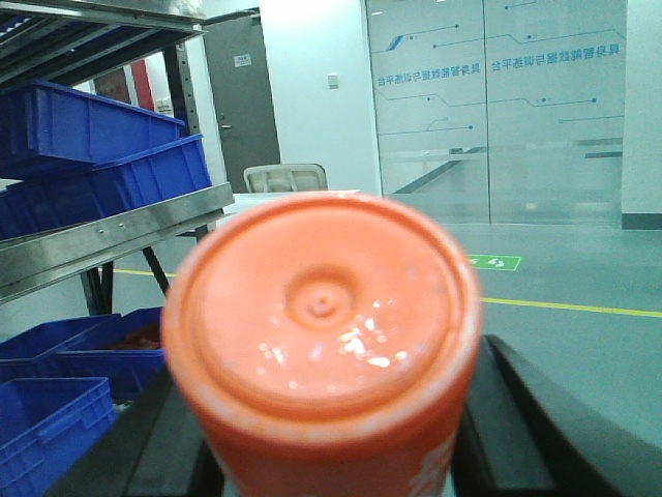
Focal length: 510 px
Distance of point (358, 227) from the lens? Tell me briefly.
It's about 3.4 in away.
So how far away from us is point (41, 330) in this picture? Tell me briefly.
Approximately 72.6 in.
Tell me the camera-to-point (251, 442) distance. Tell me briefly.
Roughly 2.7 in from the viewpoint.
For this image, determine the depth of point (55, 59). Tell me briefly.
Its depth is about 65.7 in.
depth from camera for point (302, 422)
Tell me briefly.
Estimated at 2.7 in.
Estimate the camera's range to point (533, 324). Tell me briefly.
That's 93.3 in.
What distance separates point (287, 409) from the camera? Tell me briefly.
It's about 2.7 in away.
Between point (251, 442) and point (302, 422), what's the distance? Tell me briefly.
Somewhere around 0.3 in.
